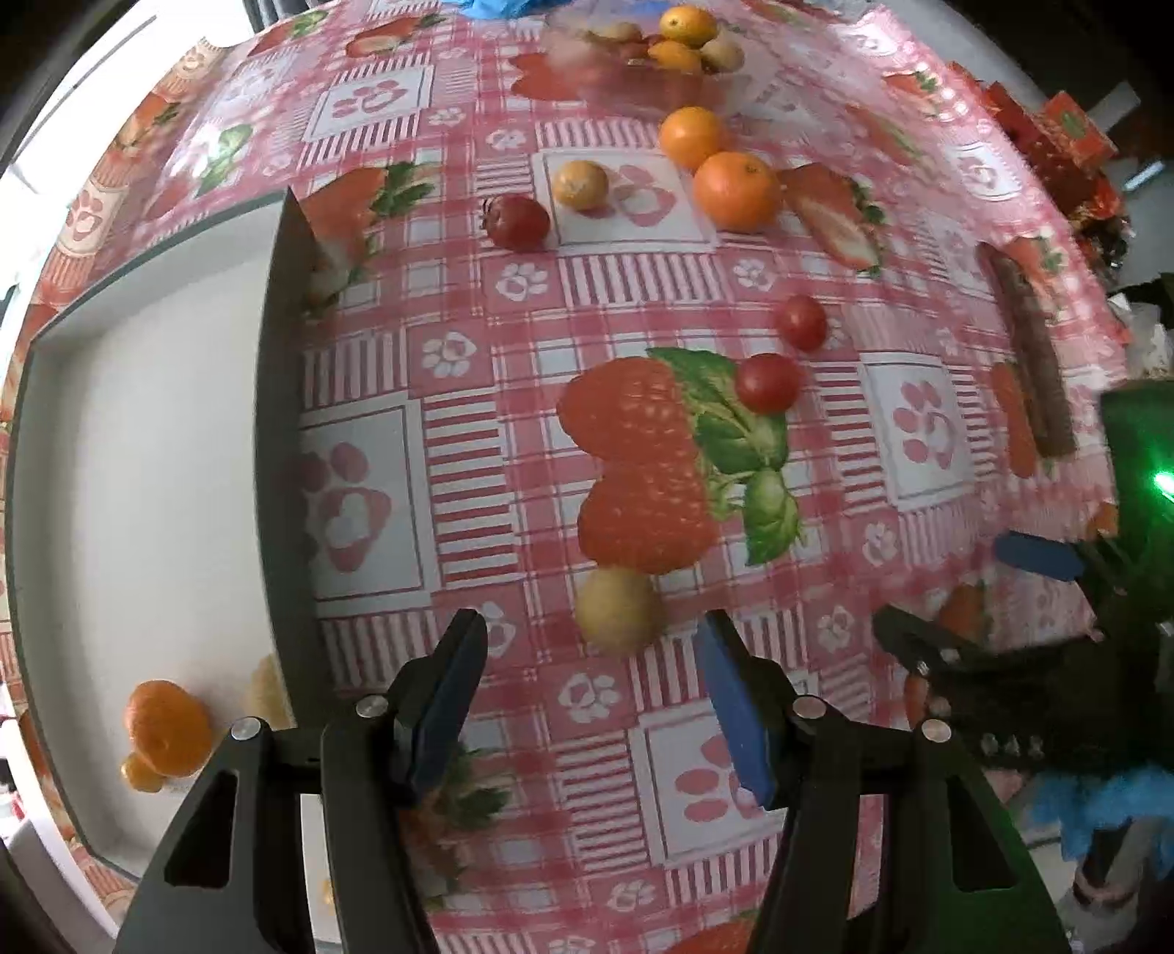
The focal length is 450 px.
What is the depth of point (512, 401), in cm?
13.7
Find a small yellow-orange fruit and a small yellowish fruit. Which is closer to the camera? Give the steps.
Small yellow-orange fruit: pixel (580, 183), depth ~ 14.2 cm
Small yellowish fruit: pixel (615, 608), depth ~ 12.0 cm
Comparison: 12.0 < 14.2
Closer: small yellowish fruit
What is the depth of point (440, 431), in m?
0.133
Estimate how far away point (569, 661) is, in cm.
12.8
